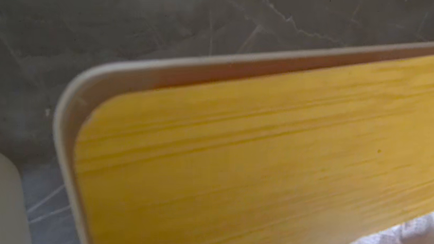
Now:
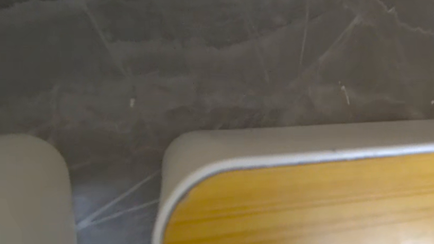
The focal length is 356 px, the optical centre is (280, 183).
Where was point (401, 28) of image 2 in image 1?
[299, 35]
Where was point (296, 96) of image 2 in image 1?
hidden
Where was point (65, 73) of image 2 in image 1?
out of view
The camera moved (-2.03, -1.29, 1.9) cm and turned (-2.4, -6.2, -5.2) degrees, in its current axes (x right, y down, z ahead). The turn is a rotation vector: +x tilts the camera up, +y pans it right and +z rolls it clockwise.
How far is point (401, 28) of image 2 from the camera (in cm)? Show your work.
In image 1: (299, 35)
Lens distortion: small, but non-square pixels can throw off triangulation
Depth by eye: about 17.8 cm
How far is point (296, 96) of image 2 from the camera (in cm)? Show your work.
In image 1: hidden, so can't triangulate
Depth by eye: about 16.3 cm
